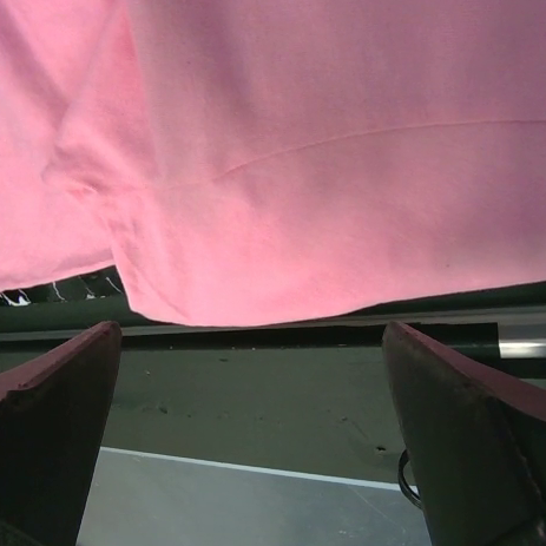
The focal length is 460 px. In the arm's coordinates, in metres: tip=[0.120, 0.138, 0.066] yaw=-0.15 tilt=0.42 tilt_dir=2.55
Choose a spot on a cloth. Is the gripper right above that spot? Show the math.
Cloth: at (283, 153)
Spot straight below the gripper: (300, 243)
Offset right in the image ≈ -0.009 m
Offset up in the image ≈ 0.037 m
Image right, in the arm's axes = (cos(yaw), sin(yaw)) = (cos(-0.15), sin(-0.15)) = (0.989, -0.149)
Image up, in the arm's axes = (-sin(yaw), cos(yaw)) = (0.149, 0.989)
Move = offset right × image right + offset up × image up = -0.009 × (0.989, -0.149) + 0.037 × (0.149, 0.989) = (-0.003, 0.038) m
New position = tip + move = (0.120, 0.138) + (-0.003, 0.038) = (0.117, 0.176) m
Distance to move = √((-0.003)² + 0.038²) = 0.038 m
Lined up (within 0.02 m)? 0.038 ≥ 0.02, so no
